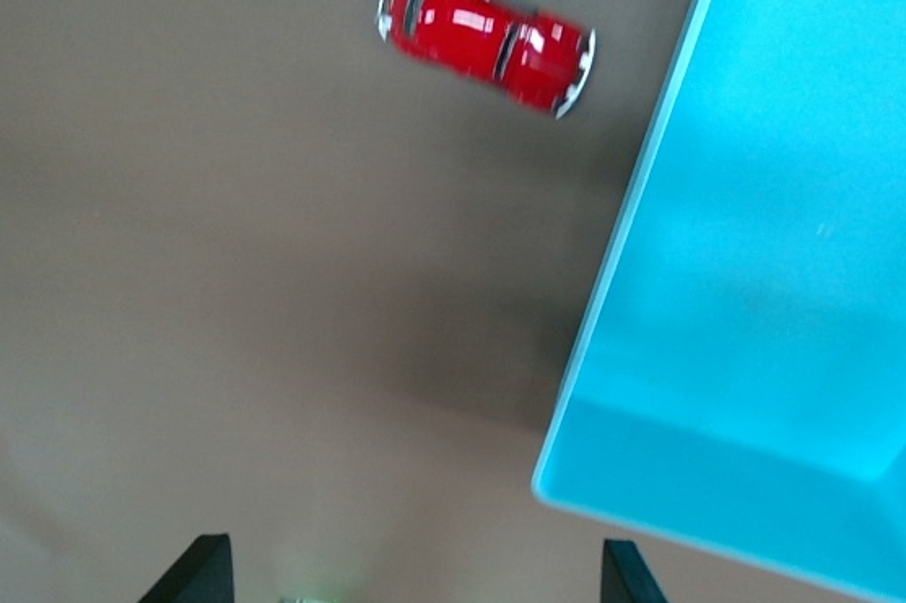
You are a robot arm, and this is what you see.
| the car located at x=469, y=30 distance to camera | 31.5 centimetres |
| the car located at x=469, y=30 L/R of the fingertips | Right |
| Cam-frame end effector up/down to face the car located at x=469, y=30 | Up |
